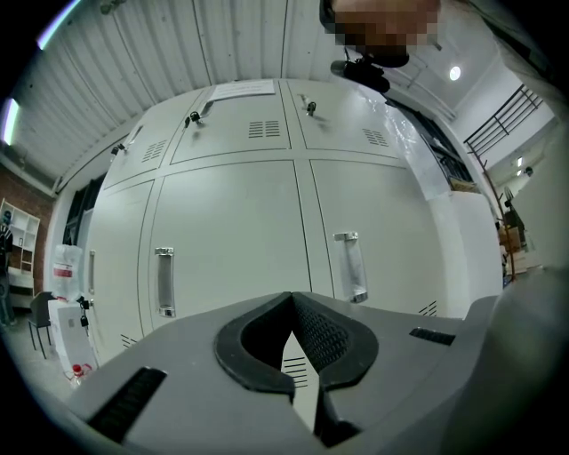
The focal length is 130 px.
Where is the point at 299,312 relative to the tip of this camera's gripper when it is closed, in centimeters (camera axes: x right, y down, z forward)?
(0.1, 1.3, -1.7)

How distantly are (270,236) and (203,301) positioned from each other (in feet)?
0.44

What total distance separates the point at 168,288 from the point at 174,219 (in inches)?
4.27

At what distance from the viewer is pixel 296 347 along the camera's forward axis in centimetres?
14.5

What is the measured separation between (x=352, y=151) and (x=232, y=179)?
252 millimetres

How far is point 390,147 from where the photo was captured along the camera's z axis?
277 mm

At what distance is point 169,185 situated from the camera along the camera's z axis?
0.20 m

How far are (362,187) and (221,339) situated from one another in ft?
0.91

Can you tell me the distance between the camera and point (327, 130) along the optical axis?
26.9cm

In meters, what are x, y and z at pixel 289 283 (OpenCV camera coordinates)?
(0.003, 0.077, 0.170)

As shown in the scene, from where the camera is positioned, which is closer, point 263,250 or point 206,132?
point 263,250

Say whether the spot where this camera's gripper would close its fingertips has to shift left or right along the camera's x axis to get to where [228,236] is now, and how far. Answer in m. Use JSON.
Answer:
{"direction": "left", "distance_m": 0.091}

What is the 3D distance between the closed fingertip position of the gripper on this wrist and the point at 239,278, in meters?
0.09

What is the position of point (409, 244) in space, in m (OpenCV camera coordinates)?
(0.230, 0.035, 0.201)

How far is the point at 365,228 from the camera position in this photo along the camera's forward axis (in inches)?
7.97

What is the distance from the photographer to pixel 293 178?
21.9 centimetres

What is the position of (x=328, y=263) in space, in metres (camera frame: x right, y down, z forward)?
(0.058, 0.053, 0.182)

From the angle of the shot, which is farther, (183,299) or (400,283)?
(400,283)

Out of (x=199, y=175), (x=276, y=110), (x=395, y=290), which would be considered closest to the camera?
(x=395, y=290)

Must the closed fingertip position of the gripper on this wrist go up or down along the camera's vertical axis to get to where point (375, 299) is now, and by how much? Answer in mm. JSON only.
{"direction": "down", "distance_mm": 59}

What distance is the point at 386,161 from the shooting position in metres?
0.26

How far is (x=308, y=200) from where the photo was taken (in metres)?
0.21

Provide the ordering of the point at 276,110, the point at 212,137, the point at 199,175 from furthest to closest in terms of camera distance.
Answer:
the point at 276,110
the point at 212,137
the point at 199,175

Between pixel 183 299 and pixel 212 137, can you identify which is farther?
pixel 212 137

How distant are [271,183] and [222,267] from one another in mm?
148

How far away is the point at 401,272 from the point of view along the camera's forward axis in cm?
18.5

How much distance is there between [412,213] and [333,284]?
232mm
